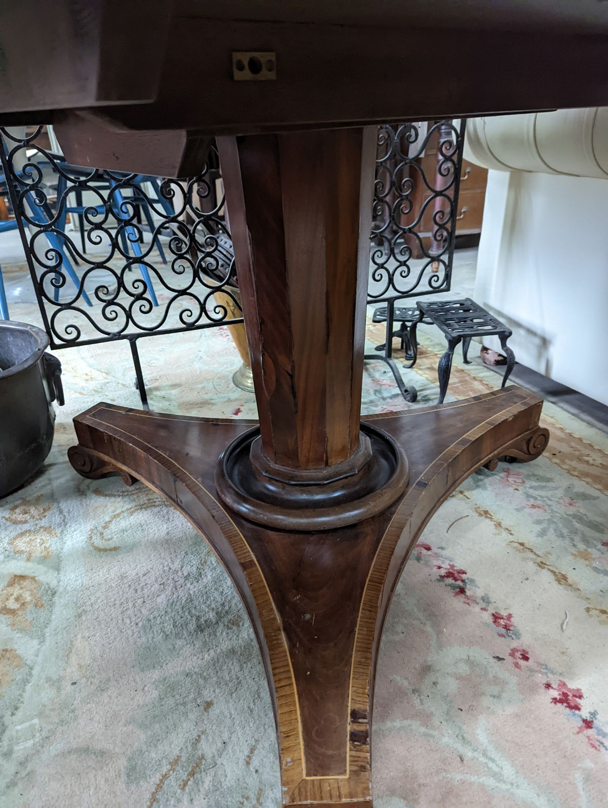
**Question:** The wooden pedestal column near (306, 330) is how far from the camera? (Unit: centimetres)
**Answer:** 94.9

**Question:** How far is the turned collar at column base near (312, 486) from me, looking through this camera? (Unit: centimetres)
**Answer:** 105.8

**Question:** What's the biggest dimension of the turned collar at column base near (312, 486)? (Unit: centimetres)
**Answer:** 27.5

**Question:** How long is the wooden pedestal column near (306, 330) physically? (Unit: centimetres)
**Answer:** 51.1

